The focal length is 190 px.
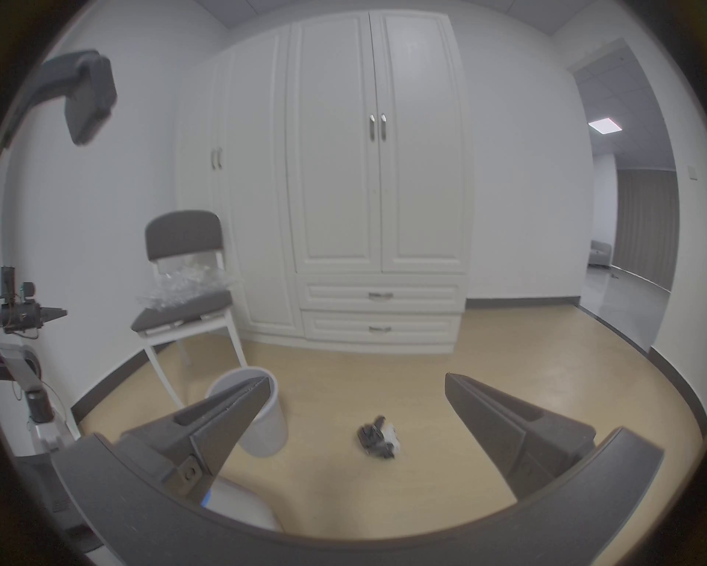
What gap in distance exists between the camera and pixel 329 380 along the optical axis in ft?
2.653

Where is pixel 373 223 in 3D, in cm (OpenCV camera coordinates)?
(8.5, -24.7, 76.7)

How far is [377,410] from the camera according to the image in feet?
2.131

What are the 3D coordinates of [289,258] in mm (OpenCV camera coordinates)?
(-298, -120, 863)

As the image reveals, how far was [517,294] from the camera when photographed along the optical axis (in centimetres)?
131.9

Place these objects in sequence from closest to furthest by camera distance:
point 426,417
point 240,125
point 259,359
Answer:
point 426,417
point 240,125
point 259,359

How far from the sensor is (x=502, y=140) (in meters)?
0.983

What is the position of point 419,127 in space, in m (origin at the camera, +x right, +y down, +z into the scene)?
(0.262, -0.622, 0.605)

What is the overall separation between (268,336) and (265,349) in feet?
0.244

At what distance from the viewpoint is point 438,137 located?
60.8 centimetres

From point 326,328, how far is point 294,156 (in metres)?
0.828

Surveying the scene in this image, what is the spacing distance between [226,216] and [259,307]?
50.8 cm

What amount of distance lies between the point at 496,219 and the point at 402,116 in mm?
1073

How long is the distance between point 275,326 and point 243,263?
38.5cm

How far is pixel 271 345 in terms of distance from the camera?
106.4 centimetres

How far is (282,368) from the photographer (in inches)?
34.74

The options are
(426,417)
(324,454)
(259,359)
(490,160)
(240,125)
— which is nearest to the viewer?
(324,454)

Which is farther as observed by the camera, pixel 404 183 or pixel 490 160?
pixel 490 160

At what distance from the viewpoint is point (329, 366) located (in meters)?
0.905

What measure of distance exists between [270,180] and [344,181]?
33.8 centimetres

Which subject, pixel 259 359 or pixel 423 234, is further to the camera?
pixel 259 359

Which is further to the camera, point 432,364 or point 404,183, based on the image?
point 432,364

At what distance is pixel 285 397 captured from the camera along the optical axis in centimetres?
71.3
